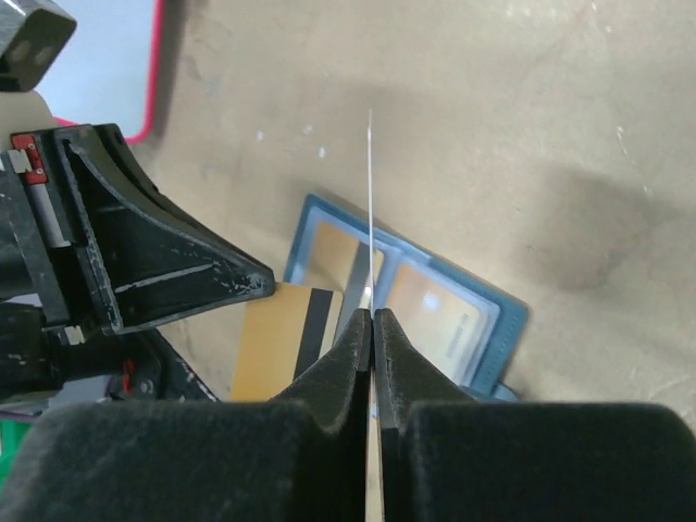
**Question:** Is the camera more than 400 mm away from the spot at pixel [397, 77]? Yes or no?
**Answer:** No.

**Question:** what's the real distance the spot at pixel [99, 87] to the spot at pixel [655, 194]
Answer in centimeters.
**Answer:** About 46.1 cm apart.

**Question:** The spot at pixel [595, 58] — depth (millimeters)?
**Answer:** It's about 188 mm away.

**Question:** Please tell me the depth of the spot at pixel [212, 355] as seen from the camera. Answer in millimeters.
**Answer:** About 418 mm.

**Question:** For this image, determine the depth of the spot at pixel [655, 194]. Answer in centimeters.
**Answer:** Estimated at 17.4 cm.

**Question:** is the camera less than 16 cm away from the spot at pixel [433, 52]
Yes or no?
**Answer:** No.

